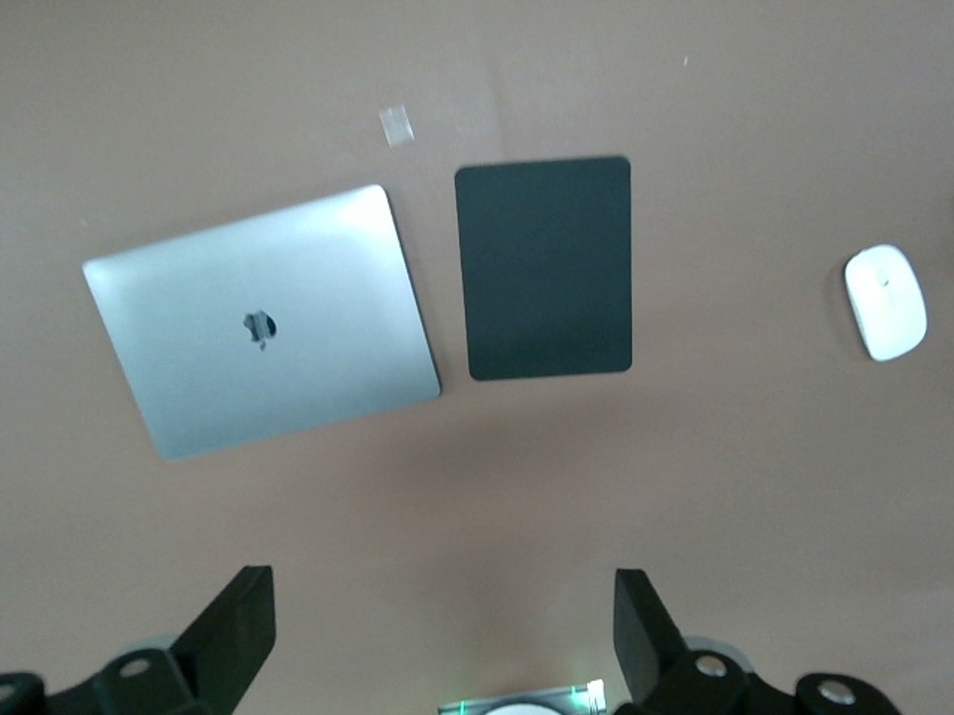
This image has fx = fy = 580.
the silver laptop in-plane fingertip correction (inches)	left 8, up 3
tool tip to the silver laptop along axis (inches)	16
